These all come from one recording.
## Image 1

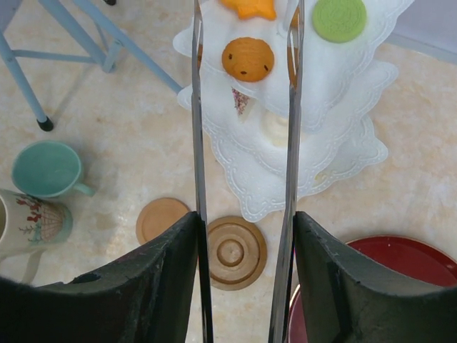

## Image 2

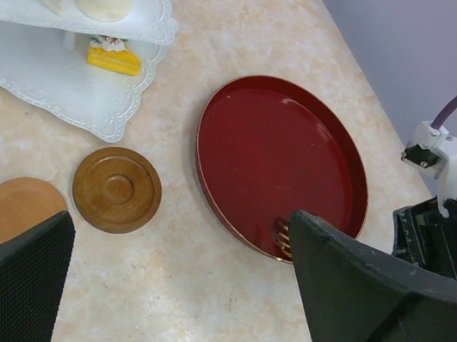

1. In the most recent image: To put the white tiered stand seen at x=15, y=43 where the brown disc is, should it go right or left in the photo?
Right.
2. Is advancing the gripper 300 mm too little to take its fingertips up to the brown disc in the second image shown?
No.
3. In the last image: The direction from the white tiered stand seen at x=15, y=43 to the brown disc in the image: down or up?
Down.
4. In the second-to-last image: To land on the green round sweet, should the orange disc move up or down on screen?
Up.
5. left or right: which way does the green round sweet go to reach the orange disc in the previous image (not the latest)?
Left.
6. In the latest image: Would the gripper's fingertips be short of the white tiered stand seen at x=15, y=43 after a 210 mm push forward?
Yes.
